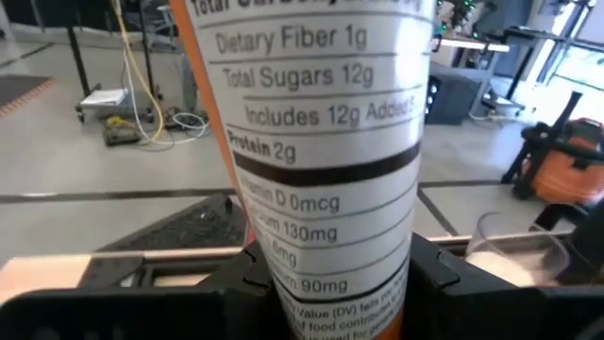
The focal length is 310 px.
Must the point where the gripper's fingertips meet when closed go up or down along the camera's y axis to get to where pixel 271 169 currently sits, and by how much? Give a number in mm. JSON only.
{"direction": "up", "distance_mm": 20}

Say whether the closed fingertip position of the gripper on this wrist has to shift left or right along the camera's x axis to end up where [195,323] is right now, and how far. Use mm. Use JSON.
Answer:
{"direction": "left", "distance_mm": 23}

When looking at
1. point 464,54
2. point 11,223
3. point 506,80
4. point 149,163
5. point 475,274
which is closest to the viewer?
point 475,274

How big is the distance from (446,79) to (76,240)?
11.178 ft

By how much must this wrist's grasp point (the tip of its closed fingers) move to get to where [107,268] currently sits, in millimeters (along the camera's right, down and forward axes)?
(-246, 95, 251)

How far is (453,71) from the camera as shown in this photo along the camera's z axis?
10.707ft

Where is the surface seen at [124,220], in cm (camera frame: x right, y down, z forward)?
(-99.1, 26.0, 166.1)

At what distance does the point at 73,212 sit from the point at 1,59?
300.7 centimetres

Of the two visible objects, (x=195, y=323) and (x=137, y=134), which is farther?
(x=137, y=134)

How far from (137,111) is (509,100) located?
4.174m

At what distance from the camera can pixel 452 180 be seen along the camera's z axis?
2.556 metres

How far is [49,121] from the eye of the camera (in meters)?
2.407

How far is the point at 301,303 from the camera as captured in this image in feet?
0.186

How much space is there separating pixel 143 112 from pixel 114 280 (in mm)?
2773

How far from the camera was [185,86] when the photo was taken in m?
2.919

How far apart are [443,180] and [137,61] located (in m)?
3.325

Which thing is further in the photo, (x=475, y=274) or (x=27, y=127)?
(x=27, y=127)

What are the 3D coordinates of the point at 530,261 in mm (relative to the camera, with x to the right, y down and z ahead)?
(260, 101, 347)

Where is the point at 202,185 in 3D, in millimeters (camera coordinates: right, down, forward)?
(-682, 84, 2031)

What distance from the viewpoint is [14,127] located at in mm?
2250

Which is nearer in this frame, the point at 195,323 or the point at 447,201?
the point at 195,323

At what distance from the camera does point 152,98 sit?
2843 mm

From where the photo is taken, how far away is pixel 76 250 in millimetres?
1446

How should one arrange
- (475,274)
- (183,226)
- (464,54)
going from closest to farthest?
(475,274)
(183,226)
(464,54)

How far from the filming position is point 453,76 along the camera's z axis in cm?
321.1

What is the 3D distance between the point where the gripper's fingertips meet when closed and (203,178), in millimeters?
2109

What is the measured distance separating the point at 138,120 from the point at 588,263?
2858 millimetres
